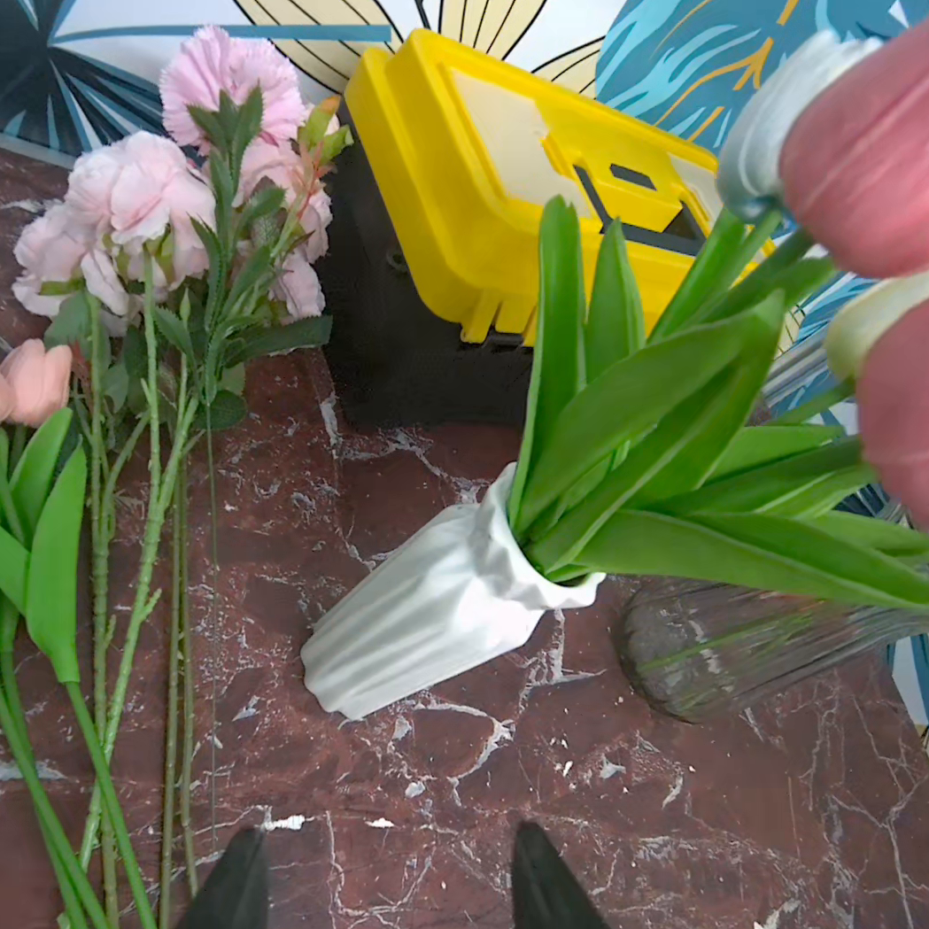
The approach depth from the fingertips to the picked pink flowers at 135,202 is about 0.264 m.
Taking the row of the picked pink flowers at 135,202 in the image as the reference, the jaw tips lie below it.
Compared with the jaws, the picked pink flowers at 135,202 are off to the left.
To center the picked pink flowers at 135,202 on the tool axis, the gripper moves 0.124 m to the left and 0.082 m up.
